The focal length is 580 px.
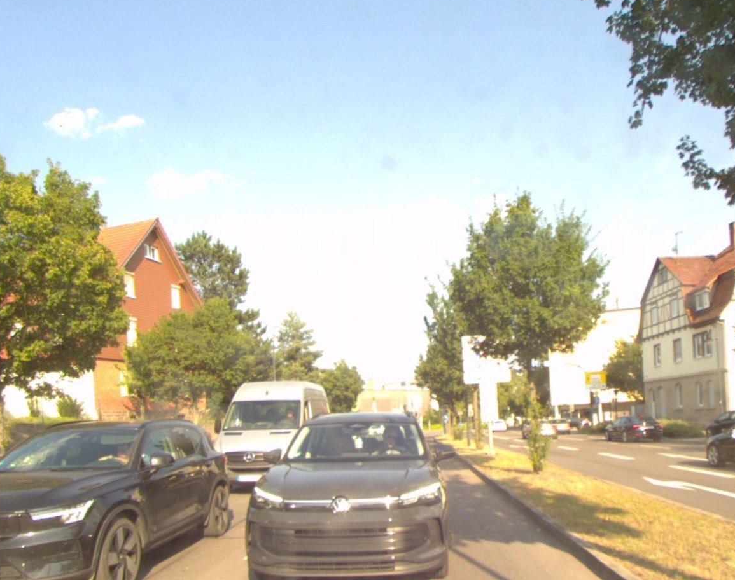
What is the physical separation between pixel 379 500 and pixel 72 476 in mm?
4259

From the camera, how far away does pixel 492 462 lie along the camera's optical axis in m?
17.8

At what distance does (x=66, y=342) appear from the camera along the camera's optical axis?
17280 mm

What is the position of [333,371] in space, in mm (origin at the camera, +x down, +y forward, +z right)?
(7017, 49389, -2772)

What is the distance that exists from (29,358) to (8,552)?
1295 cm

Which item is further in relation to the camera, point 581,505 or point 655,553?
point 581,505

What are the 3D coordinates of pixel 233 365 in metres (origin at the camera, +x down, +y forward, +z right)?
(3.45, 26.13, -5.88)

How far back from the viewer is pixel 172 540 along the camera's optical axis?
6.13 metres

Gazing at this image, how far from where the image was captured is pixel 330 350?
52.3m

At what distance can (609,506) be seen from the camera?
8.52 m

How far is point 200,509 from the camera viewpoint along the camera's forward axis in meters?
6.98

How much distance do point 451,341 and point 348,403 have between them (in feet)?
91.2

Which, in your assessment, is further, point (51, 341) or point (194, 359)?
point (194, 359)

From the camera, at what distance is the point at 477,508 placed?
979cm

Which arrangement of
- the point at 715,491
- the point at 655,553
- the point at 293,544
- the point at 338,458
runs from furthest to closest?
1. the point at 715,491
2. the point at 338,458
3. the point at 655,553
4. the point at 293,544

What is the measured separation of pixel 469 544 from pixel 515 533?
907 millimetres

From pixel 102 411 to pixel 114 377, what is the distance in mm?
2261

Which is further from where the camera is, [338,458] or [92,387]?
[92,387]

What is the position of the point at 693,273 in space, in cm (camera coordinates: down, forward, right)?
(-104, 3760, 2127)

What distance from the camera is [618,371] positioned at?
49506mm

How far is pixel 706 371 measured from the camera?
33.5 meters

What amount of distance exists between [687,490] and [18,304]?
17236mm

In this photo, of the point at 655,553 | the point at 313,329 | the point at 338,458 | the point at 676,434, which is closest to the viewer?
the point at 655,553
